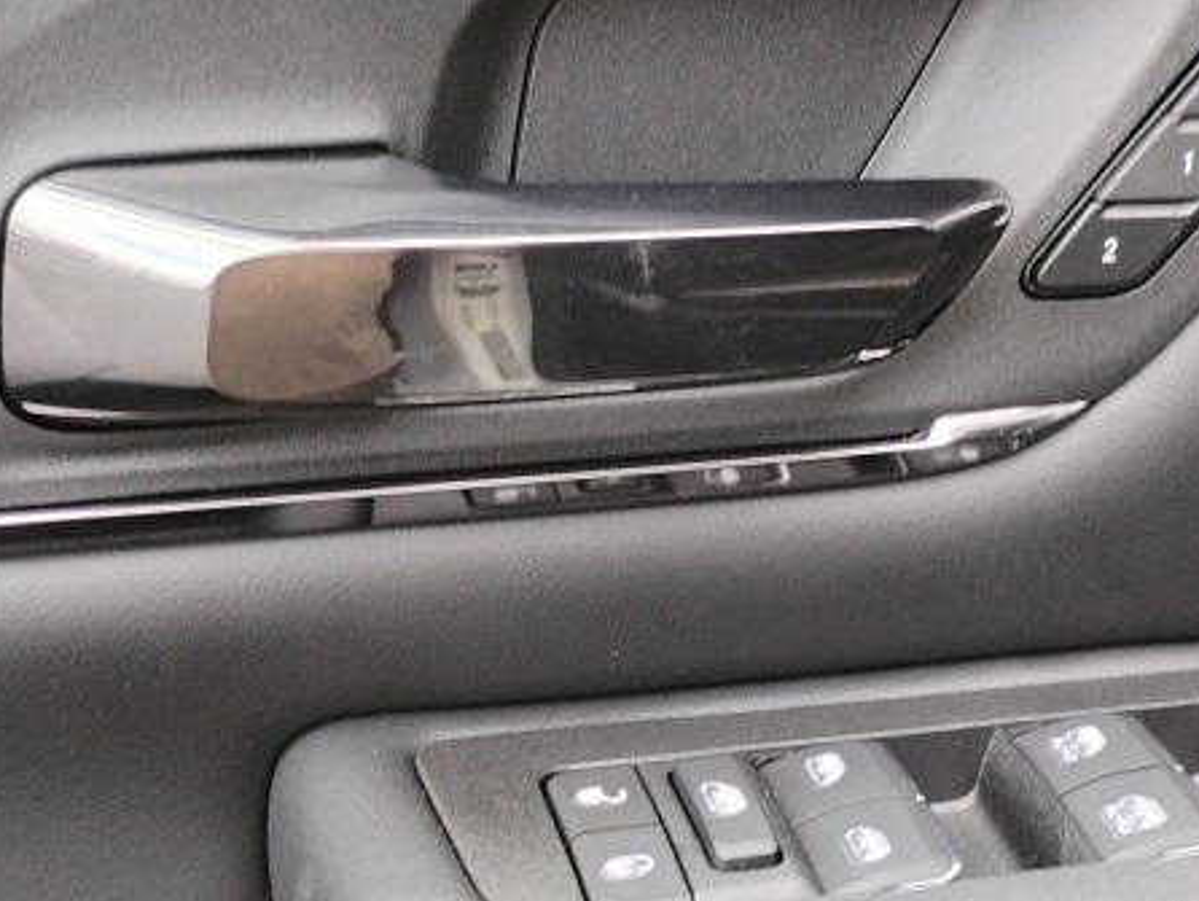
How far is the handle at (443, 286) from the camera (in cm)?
35.8
